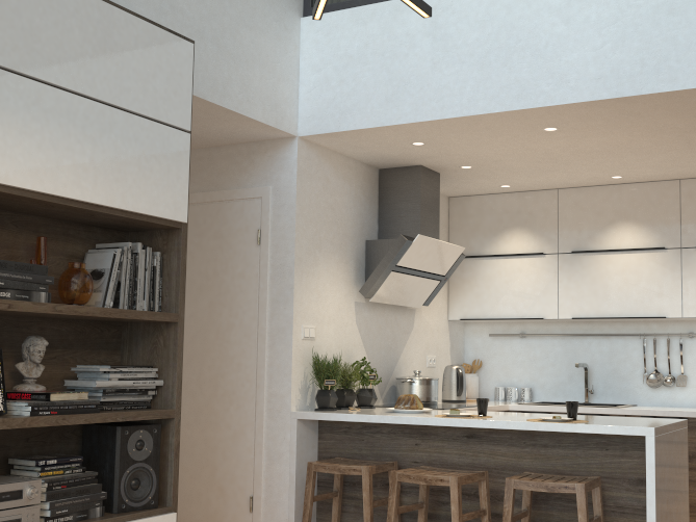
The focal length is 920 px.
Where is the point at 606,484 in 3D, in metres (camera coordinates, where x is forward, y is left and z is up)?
(4.41, -1.25, -1.08)

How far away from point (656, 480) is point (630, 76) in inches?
74.4

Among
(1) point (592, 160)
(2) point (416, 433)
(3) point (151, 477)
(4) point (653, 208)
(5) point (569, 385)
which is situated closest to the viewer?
(3) point (151, 477)

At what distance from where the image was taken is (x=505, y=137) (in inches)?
204

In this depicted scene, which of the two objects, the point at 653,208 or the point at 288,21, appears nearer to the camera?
the point at 288,21

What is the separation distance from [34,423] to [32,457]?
343mm

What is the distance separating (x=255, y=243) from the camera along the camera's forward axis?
5.36 meters

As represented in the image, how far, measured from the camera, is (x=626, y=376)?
6540 mm

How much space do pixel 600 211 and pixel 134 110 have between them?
12.5 feet

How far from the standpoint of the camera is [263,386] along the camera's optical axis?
5212 millimetres

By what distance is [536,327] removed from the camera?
693 centimetres

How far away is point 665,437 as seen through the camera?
169 inches

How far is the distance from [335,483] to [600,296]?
96.5 inches

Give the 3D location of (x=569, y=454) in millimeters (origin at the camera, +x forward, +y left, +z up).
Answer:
(4516, -1098, -962)

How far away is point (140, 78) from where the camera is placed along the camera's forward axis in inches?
146

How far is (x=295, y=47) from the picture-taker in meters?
5.31

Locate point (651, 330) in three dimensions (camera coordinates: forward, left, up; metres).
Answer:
(6.48, -2.17, -0.49)

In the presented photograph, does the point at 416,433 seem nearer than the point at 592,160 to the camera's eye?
Yes

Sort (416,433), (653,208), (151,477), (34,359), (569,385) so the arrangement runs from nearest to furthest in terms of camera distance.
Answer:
1. (34,359)
2. (151,477)
3. (416,433)
4. (653,208)
5. (569,385)

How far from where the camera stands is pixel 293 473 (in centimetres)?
506

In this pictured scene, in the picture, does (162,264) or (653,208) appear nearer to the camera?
(162,264)

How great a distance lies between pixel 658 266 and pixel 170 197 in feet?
12.2

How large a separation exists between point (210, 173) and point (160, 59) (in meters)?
1.80
